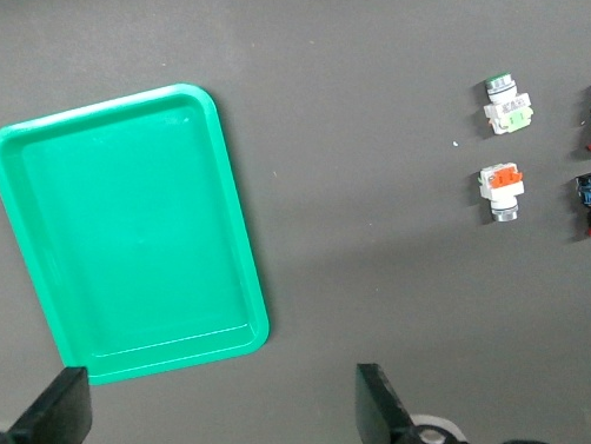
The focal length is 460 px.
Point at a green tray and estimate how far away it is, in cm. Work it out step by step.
Location: (117, 189)
Opposite edges: (95, 105), (161, 372)
Size in the image = sqrt((161 - 95)**2 + (372 - 105)**2) = 275 px
Physical size ~ 33.2 cm
Depth = focal length * physical size / size in the image = 460 * 33.2 / 275 = 55.5 cm
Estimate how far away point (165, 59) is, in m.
0.51
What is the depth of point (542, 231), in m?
0.56
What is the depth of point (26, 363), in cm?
60.1
